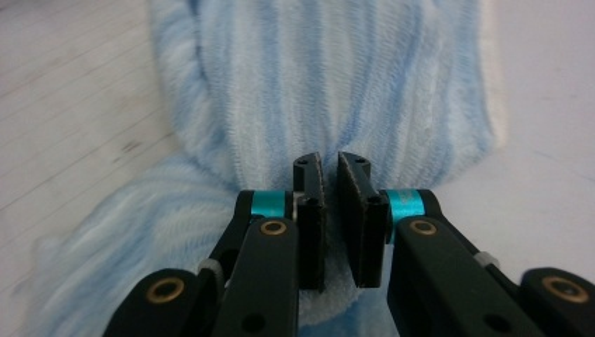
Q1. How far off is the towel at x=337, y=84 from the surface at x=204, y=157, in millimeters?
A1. Roughly 66 mm.

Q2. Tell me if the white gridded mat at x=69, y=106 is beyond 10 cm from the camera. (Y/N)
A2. Y

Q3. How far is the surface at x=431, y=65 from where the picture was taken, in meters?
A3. It's roughly 0.142 m from the lens.

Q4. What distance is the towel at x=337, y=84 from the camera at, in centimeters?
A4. I'd estimate 13.3 cm.

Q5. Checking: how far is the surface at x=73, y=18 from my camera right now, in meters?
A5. Approximately 0.215 m.

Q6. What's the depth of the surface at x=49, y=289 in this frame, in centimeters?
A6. Maybe 10.3 cm.

